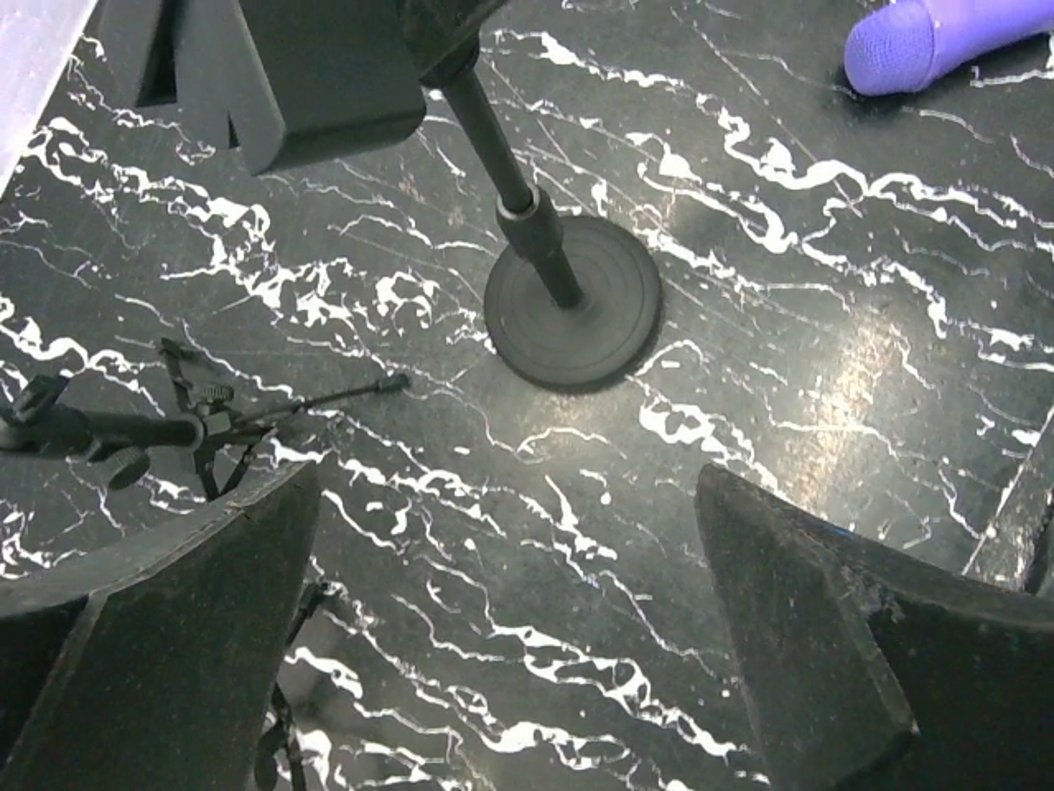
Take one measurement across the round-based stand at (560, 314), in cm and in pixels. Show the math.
Real size: about 11.0 cm
Edge pixels: (498, 350), (655, 262)
Apparent size = sqrt((655 - 498)^2 + (350 - 262)^2) = 180 px
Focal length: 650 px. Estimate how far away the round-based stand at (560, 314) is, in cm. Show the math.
Distance from the camera = focal length * real size / apparent size = 650 * 11.0 / 180 = 39.7 cm
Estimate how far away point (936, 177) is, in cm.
37.5
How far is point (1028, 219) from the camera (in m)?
0.37
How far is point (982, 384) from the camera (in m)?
0.36
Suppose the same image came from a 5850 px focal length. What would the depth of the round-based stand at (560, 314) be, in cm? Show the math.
Distance from the camera = focal length * real size / apparent size = 5850 * 11.0 / 180 = 357.5 cm
